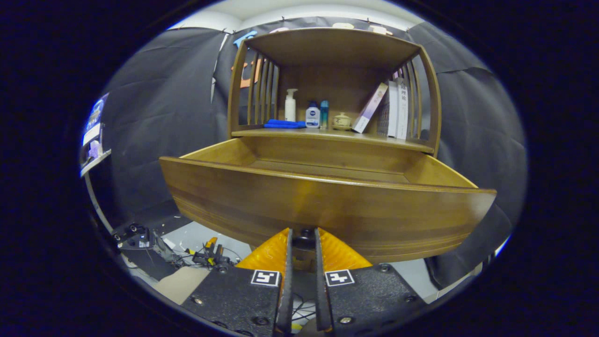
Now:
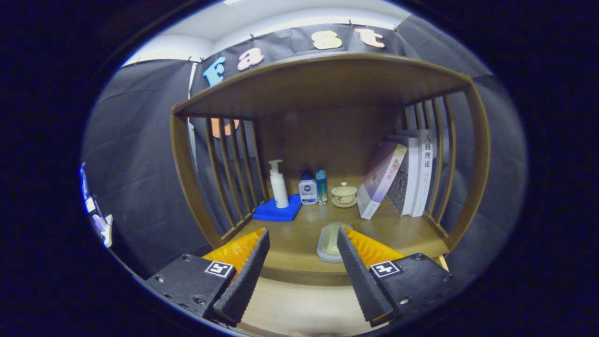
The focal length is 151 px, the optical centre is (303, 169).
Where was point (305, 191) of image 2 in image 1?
[311, 115]
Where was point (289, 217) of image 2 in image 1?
[295, 126]
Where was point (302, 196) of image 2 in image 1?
[307, 120]
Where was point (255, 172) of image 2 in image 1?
[273, 100]
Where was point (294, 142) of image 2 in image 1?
[308, 83]
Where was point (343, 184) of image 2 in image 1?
[341, 113]
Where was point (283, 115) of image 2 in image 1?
[304, 66]
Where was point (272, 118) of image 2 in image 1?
[295, 67]
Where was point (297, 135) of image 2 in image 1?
[311, 79]
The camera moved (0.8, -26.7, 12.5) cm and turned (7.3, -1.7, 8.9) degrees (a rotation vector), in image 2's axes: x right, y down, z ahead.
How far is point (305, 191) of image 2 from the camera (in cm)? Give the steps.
Same point in image 1: (311, 115)
Lens distortion: too large to triangulate
Estimated depth ≈ 49.9 cm
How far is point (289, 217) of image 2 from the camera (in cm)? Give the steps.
Same point in image 1: (295, 126)
Lens distortion: too large to triangulate
Estimated depth ≈ 41.7 cm
